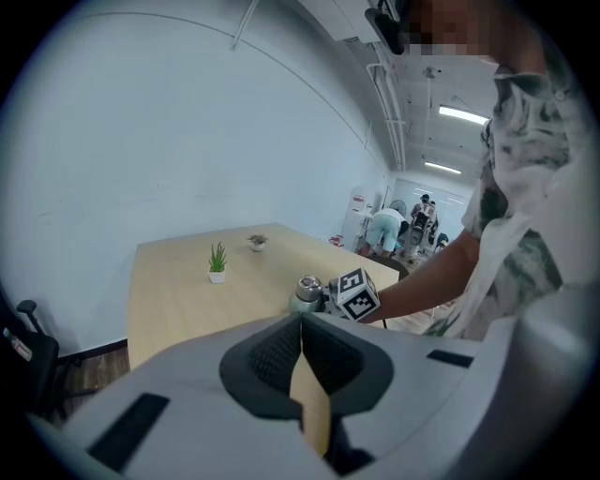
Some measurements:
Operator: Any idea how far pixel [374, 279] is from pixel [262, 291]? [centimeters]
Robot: 47.6 cm
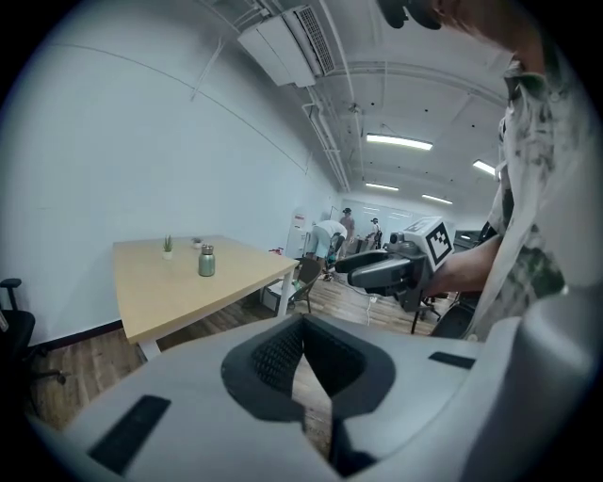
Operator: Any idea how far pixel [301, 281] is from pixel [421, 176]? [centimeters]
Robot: 583.3 cm
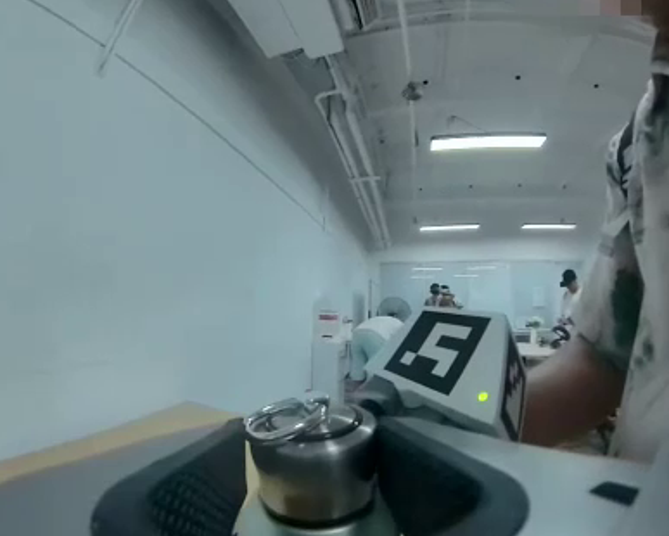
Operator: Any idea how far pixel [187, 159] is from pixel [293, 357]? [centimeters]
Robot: 170.7 cm
